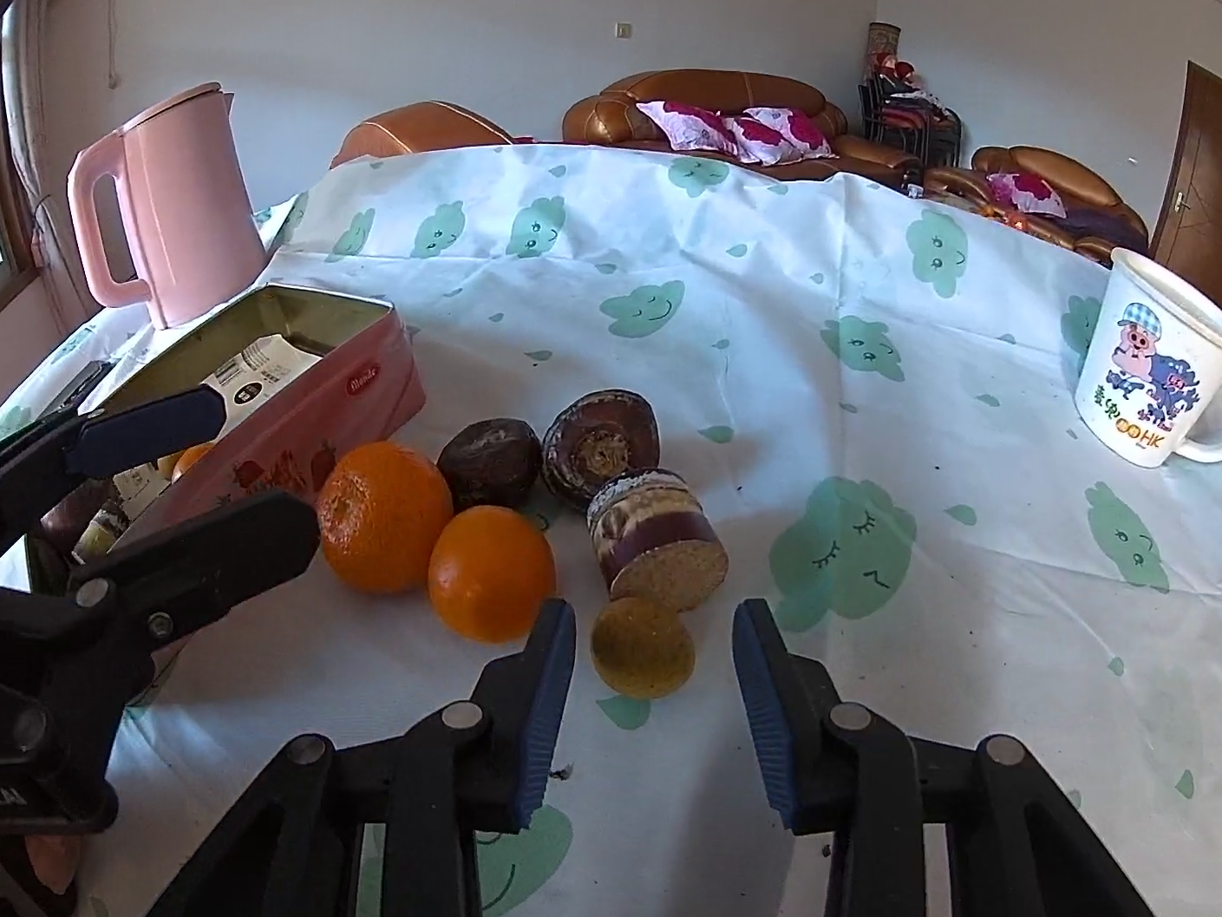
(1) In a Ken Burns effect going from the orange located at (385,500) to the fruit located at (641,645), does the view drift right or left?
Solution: Right
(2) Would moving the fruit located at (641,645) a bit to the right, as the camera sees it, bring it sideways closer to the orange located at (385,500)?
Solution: No
